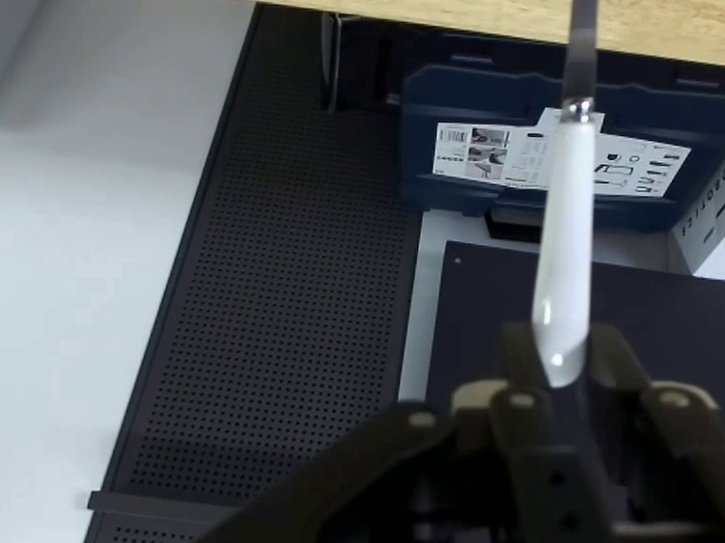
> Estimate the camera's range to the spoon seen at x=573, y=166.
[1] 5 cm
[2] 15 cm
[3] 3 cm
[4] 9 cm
2
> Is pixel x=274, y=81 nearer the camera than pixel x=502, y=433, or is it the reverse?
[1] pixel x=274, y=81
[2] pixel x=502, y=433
2
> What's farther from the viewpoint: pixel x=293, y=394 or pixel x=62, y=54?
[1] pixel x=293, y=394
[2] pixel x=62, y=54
2
